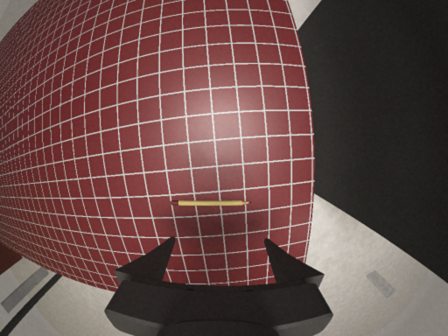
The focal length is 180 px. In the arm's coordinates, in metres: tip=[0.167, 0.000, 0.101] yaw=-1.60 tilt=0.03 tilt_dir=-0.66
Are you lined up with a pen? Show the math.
Pen: at (208, 202)
Where the gripper would land: (219, 206)
Error right in the image ≈ -0.015 m
Error up in the image ≈ 0.008 m
Image right, in the arm's axes = (cos(yaw), sin(yaw)) = (cos(-1.60), sin(-1.60)) = (-0.029, -1.000)
Image up, in the arm's axes = (-sin(yaw), cos(yaw)) = (1.000, -0.029)
Move = error right × image right + error up × image up = -0.015 × (-0.029, -1.000) + 0.008 × (1.000, -0.029) = (0.008, 0.015) m
Target = tip + move = (0.167, 0.000) + (0.008, 0.015) = (0.175, 0.015) m
Distance to move = √(0.008² + 0.015²) = 0.017 m
Lined up (within 0.02 m)? 0.017 < 0.02, so yes
